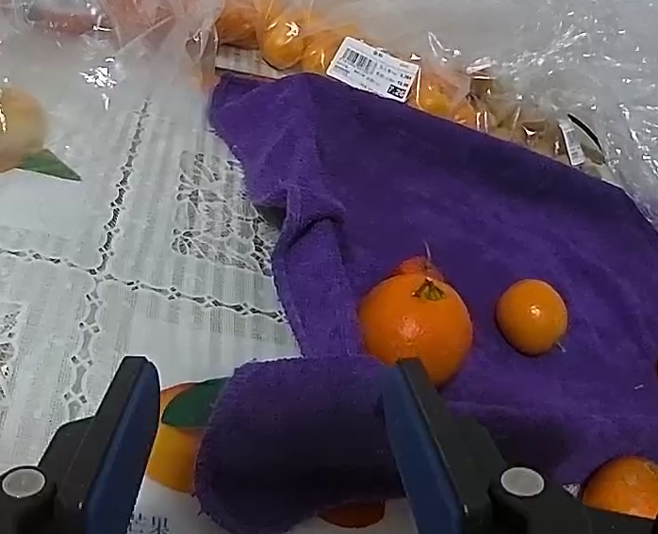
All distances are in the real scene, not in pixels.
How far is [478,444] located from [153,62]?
28.2 cm

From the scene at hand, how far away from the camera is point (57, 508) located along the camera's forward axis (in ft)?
0.228

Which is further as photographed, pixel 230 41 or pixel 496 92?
pixel 496 92

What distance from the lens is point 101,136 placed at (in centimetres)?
25.0

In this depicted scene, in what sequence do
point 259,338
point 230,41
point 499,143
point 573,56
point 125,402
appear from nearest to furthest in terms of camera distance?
point 125,402 → point 259,338 → point 499,143 → point 230,41 → point 573,56

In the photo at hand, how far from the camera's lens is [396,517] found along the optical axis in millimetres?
173

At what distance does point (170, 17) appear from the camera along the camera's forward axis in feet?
1.002

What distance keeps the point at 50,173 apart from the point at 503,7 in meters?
0.368

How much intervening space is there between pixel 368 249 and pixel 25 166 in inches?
6.10

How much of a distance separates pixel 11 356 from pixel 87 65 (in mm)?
172

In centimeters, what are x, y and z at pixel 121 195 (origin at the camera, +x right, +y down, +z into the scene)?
(-8.6, -2.9, 22.7)

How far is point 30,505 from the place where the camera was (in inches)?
2.68

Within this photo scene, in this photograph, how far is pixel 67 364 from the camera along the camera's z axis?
0.162 metres

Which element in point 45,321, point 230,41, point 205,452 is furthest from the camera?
point 230,41

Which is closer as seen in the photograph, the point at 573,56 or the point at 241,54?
the point at 241,54

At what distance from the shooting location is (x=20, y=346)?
159 mm

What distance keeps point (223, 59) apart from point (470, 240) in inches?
8.07

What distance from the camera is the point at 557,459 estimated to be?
18.7 centimetres

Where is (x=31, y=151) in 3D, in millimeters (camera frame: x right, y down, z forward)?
(-127, -49, 222)

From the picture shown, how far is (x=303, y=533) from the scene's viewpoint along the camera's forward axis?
0.155 meters

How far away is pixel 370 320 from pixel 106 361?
0.285 feet

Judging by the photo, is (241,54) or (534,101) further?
(534,101)

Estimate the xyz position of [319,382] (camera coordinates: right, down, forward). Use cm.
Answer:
(-0.2, 3.1, 15.1)
